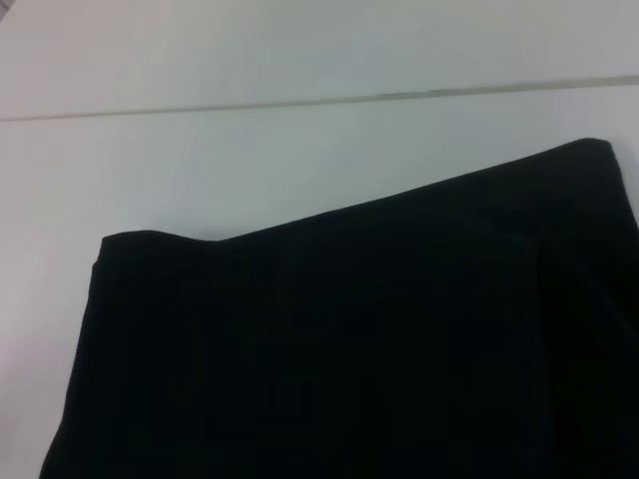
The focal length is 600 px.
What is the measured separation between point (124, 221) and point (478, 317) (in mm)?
256

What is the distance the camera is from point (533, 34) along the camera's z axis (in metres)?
0.333

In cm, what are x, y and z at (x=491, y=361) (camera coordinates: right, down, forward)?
(6.9, 5.0, 25.1)

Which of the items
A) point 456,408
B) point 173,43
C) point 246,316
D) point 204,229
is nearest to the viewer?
point 456,408

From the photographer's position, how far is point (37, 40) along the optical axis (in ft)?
2.120

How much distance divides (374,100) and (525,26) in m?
0.092

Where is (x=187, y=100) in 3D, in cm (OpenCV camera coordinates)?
(-10.4, -10.6, 45.6)

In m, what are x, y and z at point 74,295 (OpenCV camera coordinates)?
(-0.163, 0.036, 0.395)

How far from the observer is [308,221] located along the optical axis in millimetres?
332

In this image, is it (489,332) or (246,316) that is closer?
(489,332)

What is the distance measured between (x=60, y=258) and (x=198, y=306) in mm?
151

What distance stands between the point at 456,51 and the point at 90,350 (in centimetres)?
26.3

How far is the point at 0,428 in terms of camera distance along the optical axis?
36.0cm

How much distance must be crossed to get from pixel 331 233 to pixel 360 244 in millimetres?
20

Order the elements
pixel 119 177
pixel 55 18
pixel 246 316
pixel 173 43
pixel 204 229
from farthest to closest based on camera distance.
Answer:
pixel 55 18, pixel 173 43, pixel 119 177, pixel 204 229, pixel 246 316

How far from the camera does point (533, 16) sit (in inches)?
13.39

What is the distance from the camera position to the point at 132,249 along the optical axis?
0.347 meters

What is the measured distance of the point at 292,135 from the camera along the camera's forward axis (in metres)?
0.381

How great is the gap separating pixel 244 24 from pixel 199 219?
0.184 meters

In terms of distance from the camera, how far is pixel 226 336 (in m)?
0.312

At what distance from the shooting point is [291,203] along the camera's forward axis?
34.9 centimetres

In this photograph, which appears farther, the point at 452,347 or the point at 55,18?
the point at 55,18
